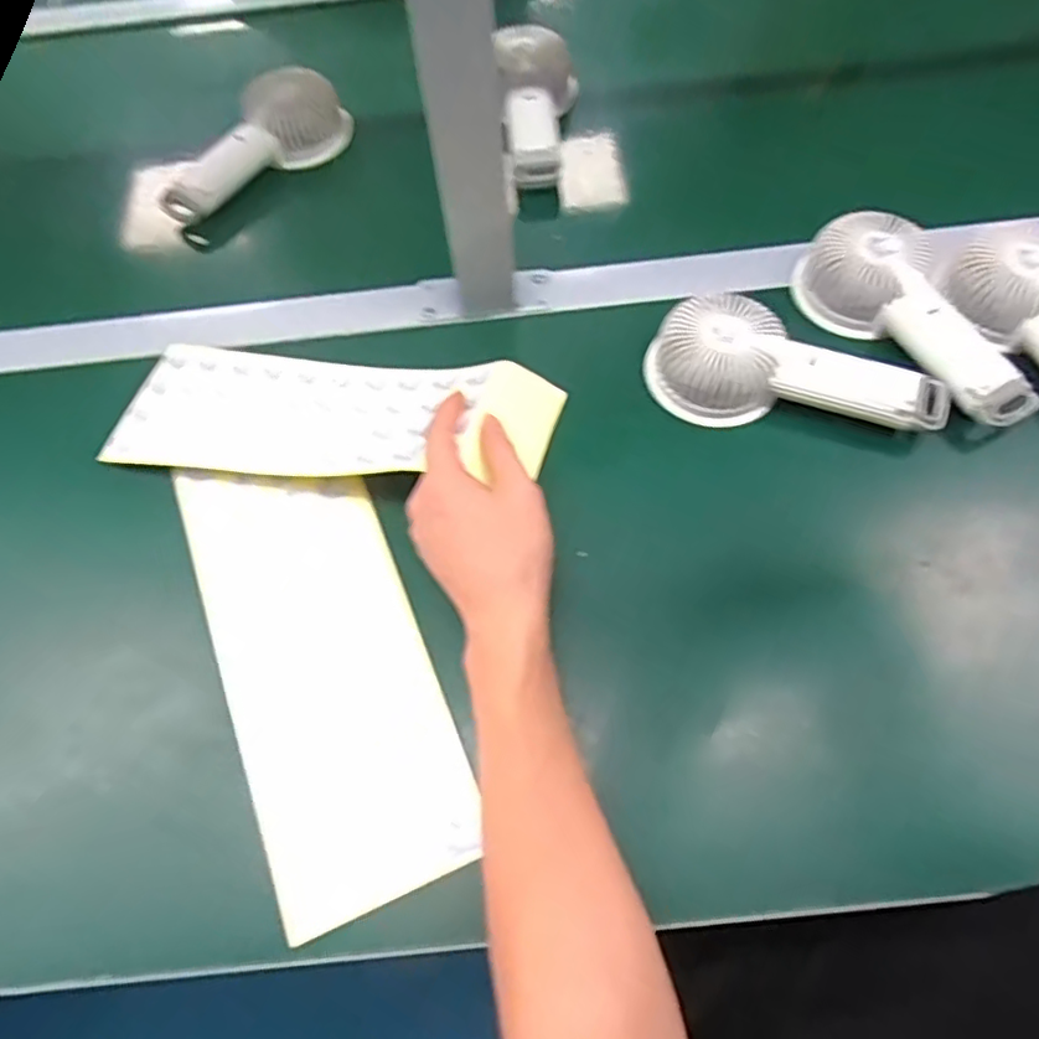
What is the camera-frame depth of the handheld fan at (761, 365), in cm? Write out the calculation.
Edge pixels: (644, 381), (945, 387)
True size across the line of sight ≈ 19.2 cm
Size in the image = √((945 - 644)² + (387 - 381)²) = 301 px
Focal length ≈ 720 px
Depth = focal length × true size / size in the image = 720 × 19.2 / 301 = 45.9 cm
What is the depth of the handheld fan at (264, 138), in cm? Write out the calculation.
Edge pixels: (160, 204), (351, 115)
True size across the line of sight ≈ 17.5 cm
Size in the image = √((351 - 160)² + (204 - 115)²) = 211 px
Depth = focal length × true size / size in the image = 720 × 17.5 / 211 = 59.7 cm
